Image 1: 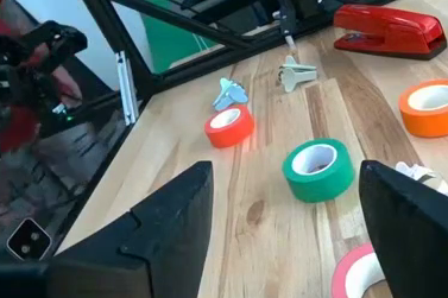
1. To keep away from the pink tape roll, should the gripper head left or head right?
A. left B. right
A
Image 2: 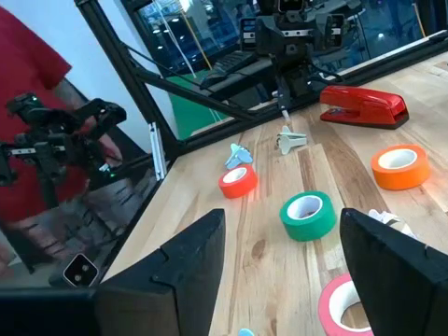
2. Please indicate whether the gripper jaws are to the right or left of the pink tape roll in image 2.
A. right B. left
B
